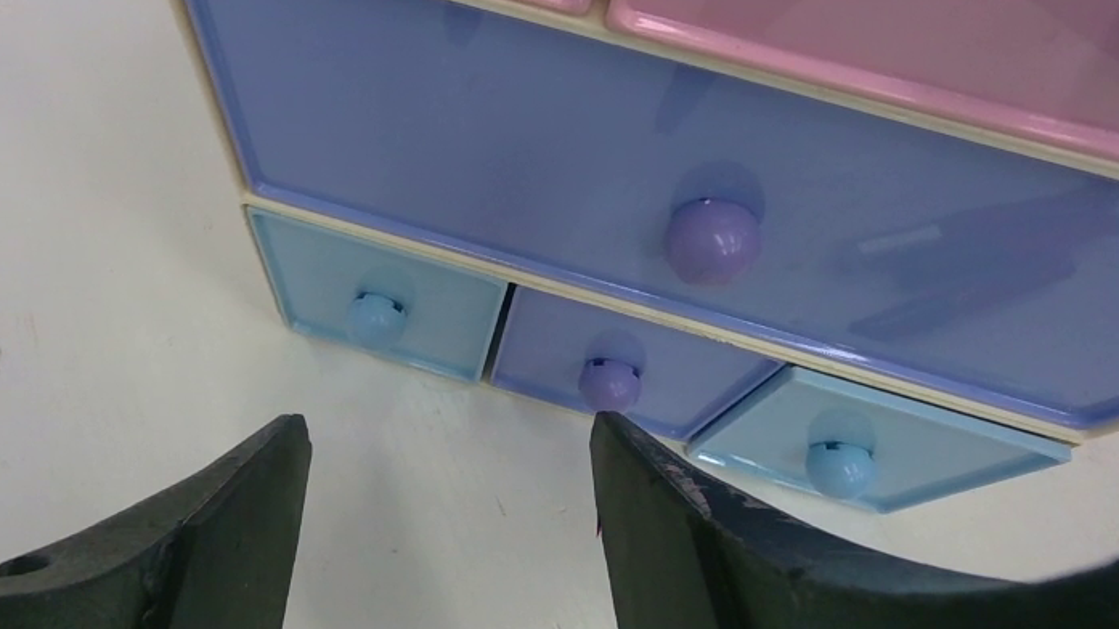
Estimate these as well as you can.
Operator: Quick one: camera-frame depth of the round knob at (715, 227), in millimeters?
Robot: about 140 millimeters
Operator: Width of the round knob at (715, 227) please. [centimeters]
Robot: about 1.9 centimeters
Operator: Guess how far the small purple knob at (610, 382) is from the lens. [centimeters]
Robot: about 21.3 centimeters
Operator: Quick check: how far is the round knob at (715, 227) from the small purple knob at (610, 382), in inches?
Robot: about 3.2 inches
